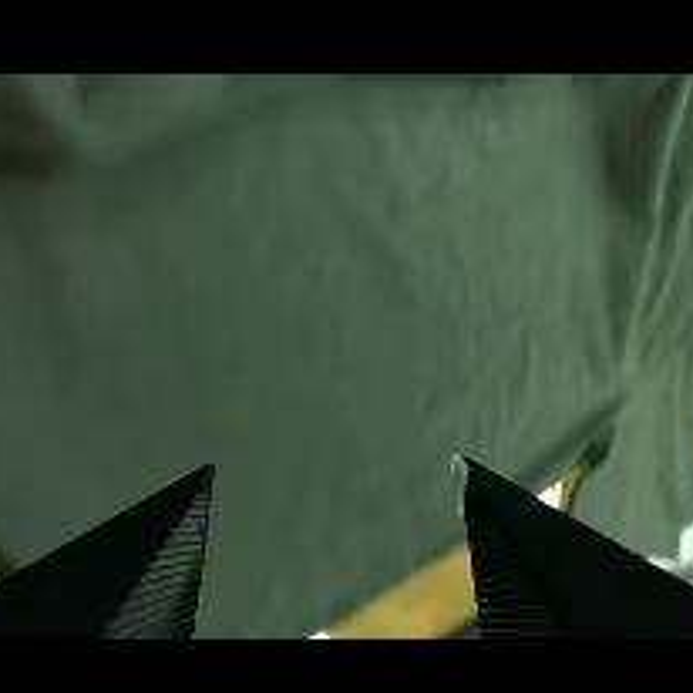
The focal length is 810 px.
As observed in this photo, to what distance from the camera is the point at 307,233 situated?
0.361 meters

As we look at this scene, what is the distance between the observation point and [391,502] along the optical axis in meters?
0.430

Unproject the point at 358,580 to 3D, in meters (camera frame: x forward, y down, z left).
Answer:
(0.424, 0.124, -0.006)

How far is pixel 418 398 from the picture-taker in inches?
16.83

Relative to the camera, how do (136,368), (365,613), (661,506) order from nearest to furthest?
1. (136,368)
2. (365,613)
3. (661,506)

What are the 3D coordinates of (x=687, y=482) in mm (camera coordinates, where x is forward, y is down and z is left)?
(656, 110, -276)

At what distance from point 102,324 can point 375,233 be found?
0.139 metres

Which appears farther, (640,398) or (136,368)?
(640,398)

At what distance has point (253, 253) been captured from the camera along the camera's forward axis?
345 mm

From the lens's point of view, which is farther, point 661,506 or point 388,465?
point 661,506

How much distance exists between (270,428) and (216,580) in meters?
0.074

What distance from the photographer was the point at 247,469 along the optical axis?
0.366 m

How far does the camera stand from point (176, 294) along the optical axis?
12.82 inches

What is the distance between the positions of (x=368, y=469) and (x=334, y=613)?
7.9 centimetres

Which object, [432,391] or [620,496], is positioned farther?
[620,496]

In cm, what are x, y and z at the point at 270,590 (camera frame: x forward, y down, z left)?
(38.8, 11.8, 3.7)

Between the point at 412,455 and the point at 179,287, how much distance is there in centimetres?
16.9

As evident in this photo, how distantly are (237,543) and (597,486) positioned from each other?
30.3cm

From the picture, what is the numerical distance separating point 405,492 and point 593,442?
17.3 centimetres

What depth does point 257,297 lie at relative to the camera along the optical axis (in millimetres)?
351

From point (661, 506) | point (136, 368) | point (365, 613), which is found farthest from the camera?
point (661, 506)

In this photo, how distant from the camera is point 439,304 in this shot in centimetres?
42.2

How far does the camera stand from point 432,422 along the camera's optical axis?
43.7 centimetres
